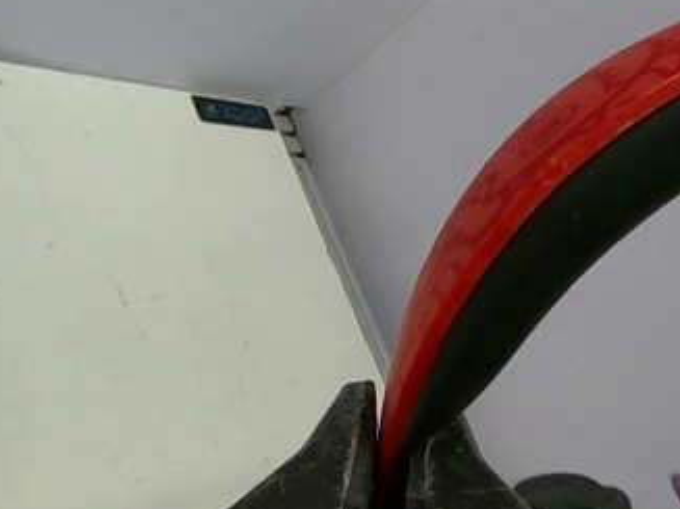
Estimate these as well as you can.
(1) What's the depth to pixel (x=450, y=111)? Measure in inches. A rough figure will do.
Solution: 36in
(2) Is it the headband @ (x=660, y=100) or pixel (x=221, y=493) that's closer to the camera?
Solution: the headband @ (x=660, y=100)
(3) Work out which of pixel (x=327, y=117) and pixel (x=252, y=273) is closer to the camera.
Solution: pixel (x=252, y=273)
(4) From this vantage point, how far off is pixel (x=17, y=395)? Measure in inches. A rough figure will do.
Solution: 24in
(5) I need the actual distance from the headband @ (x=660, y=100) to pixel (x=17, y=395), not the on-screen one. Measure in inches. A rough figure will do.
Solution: 24in
